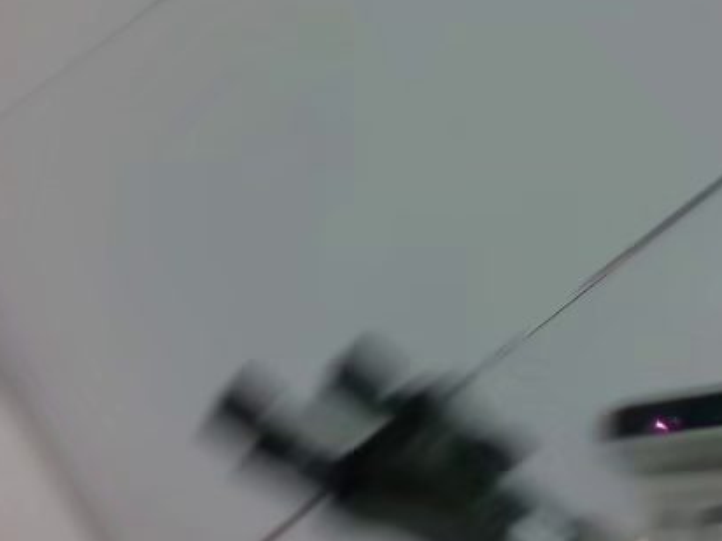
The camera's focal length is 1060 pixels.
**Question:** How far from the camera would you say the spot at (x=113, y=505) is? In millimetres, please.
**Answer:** It's 741 millimetres away.

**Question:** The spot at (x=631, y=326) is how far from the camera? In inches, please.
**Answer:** The camera is 29.0 inches from the spot at (x=631, y=326).

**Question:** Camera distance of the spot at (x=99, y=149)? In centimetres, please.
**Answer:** I'd say 80.3 centimetres.

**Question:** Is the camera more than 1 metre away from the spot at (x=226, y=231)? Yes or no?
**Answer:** No.

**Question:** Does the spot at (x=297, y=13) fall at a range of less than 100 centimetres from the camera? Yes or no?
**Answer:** Yes.

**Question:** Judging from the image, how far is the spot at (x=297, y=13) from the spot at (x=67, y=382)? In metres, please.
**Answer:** 0.325 metres or so.

